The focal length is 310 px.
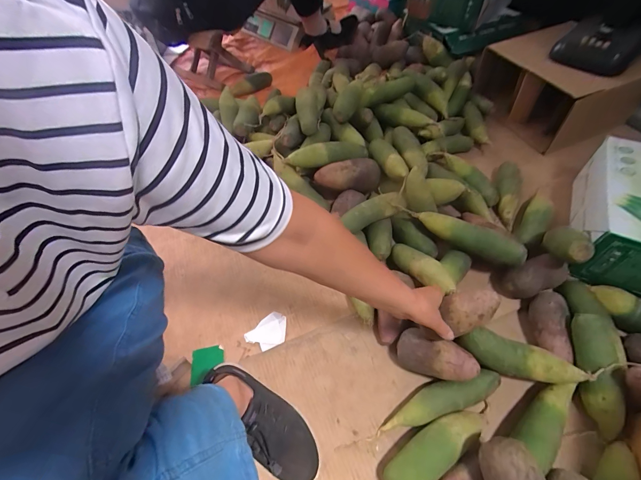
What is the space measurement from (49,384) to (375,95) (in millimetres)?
981

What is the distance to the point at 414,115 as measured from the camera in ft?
2.97

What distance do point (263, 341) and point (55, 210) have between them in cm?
51.4

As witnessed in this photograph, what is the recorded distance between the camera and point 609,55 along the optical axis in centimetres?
89.0

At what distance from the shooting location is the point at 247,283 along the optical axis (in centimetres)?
72.7

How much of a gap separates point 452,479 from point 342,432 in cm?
18.1

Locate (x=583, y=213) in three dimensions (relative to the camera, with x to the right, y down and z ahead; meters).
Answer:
(0.605, -0.062, 0.710)

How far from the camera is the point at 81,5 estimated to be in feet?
0.44

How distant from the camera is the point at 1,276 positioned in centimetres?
17.3

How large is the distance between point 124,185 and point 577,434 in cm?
74.8

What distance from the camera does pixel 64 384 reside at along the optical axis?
0.702 feet

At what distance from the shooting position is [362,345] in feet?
2.04

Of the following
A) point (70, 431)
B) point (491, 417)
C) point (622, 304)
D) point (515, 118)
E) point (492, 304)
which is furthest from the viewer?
point (515, 118)

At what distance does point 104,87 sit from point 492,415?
69.5 centimetres

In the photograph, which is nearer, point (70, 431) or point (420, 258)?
point (70, 431)

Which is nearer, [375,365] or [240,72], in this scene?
[375,365]

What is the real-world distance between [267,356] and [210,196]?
18.84 inches

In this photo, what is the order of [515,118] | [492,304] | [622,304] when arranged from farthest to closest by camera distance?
1. [515,118]
2. [622,304]
3. [492,304]

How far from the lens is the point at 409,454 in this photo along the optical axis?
1.601 ft

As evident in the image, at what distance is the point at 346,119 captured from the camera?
2.884 feet

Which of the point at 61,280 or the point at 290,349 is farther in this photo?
the point at 290,349

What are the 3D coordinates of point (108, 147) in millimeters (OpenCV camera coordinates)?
(-105, -46, 153)

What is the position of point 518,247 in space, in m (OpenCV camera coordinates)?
(0.393, 0.015, 0.613)
